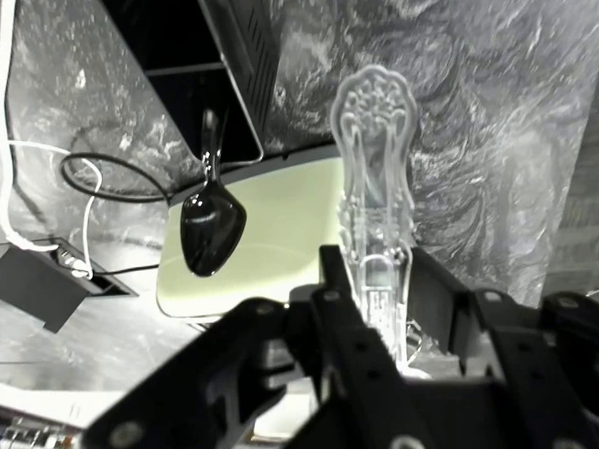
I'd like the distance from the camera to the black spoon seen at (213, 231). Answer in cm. 36.2 cm.
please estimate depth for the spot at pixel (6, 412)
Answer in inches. 133.8 in.
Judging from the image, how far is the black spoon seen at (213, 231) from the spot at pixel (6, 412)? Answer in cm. 397.1 cm.
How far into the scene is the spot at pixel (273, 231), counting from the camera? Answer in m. 0.466 m.
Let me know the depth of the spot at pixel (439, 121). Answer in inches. 18.1 in.
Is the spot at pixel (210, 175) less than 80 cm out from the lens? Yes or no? Yes.
